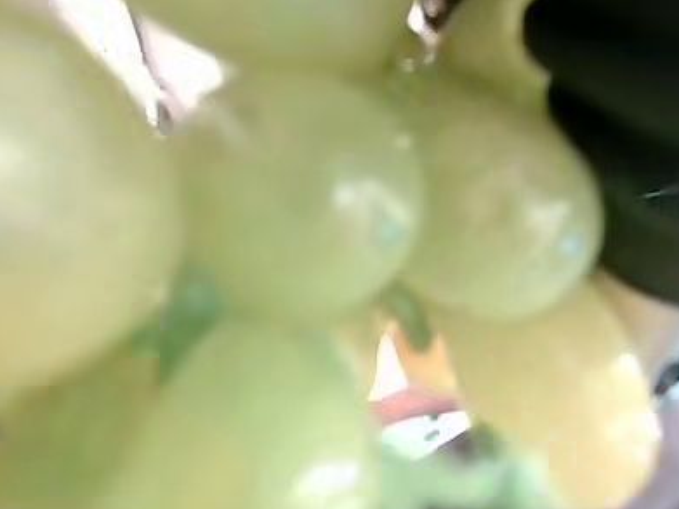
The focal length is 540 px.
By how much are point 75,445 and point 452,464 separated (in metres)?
0.051

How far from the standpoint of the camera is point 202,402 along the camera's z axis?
0.209 ft

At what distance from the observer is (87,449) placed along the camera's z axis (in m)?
0.063

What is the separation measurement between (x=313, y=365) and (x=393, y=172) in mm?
24

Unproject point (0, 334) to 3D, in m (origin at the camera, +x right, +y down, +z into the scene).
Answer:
(-0.034, 0.008, 0.059)

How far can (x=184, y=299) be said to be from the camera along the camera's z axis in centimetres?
6.8

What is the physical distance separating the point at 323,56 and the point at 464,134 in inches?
0.72

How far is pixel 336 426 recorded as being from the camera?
49mm

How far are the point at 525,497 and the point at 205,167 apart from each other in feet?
0.214

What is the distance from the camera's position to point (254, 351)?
0.064 meters

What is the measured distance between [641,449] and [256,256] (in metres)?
0.061

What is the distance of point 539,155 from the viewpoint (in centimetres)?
6.1

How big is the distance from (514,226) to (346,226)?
20 millimetres

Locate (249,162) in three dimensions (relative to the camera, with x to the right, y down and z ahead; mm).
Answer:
(-10, -10, 63)

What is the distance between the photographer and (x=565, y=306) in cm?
7.1

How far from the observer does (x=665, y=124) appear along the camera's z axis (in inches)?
2.06

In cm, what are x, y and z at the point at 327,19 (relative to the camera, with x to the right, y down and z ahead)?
(-0.2, -3.6, 8.6)

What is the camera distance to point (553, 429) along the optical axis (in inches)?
2.94
